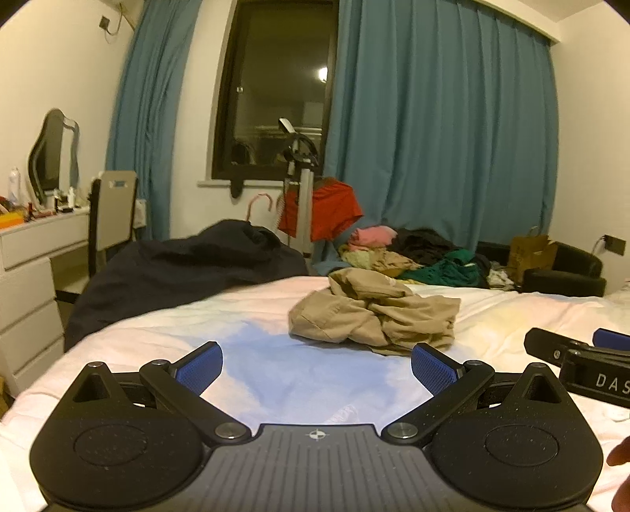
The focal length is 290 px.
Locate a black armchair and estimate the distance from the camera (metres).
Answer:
(563, 264), 1.282 metres

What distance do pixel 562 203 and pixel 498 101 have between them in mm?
815

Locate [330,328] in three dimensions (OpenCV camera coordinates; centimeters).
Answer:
(2.1, 8.9, 46.1)

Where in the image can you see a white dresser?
(28, 276)

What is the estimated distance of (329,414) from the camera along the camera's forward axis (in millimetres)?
319

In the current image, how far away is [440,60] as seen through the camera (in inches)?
51.30

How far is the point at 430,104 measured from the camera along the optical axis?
141.3 centimetres

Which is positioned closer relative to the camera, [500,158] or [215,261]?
[215,261]

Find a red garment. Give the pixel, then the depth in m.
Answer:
[327, 209], 1.298 m

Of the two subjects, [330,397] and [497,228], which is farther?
[497,228]

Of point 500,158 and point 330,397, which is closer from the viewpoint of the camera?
point 330,397

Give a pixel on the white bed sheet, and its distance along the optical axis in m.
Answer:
(307,378), 0.386 m

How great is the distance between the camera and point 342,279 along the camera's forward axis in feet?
1.646

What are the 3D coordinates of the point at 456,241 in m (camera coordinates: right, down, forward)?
(0.854, -0.189, 1.653)

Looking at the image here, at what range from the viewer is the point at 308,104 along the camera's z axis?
5.262ft

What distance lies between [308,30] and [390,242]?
148.6cm

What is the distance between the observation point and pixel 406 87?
4.549 feet

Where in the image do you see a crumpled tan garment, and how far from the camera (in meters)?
(374, 311), 0.459 meters

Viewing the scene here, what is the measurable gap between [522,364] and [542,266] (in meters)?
1.325

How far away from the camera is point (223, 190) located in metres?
1.663

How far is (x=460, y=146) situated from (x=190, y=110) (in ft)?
5.439

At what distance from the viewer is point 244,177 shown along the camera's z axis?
1665mm

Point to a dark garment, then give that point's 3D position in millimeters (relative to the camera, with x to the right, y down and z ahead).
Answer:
(177, 268), at (-271, -8, 525)
